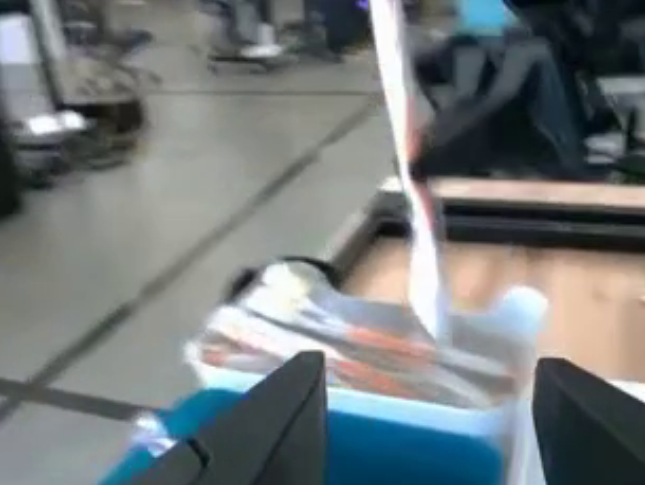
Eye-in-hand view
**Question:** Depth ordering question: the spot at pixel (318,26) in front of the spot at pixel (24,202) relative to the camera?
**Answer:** nope

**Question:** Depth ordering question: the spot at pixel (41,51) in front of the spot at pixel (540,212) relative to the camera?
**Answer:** nope

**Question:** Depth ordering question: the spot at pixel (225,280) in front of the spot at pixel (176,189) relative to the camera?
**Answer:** yep

